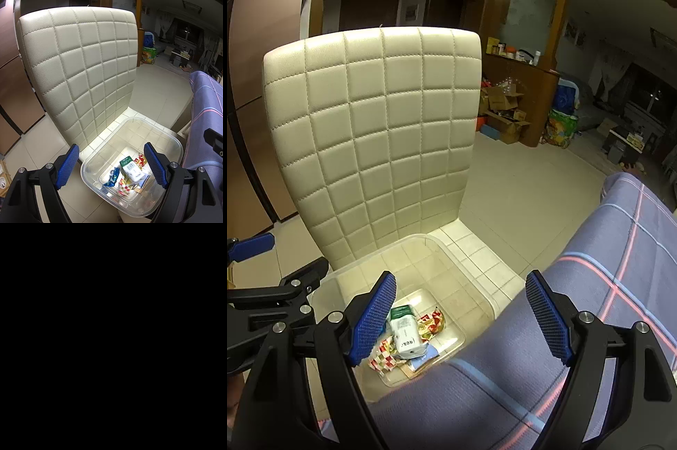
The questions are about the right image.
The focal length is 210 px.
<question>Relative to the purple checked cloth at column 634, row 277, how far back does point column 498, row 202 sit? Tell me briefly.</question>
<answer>123.0 centimetres more distance.</answer>
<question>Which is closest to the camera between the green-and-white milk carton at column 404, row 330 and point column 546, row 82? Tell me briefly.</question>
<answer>The green-and-white milk carton at column 404, row 330 is in front.</answer>
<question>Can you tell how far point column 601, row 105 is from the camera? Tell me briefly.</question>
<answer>Maybe 363.8 centimetres.</answer>
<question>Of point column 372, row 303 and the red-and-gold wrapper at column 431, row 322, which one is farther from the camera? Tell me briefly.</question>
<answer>I'd go with the red-and-gold wrapper at column 431, row 322.</answer>
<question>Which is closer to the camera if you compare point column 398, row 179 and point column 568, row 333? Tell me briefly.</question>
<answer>Going with point column 568, row 333.</answer>
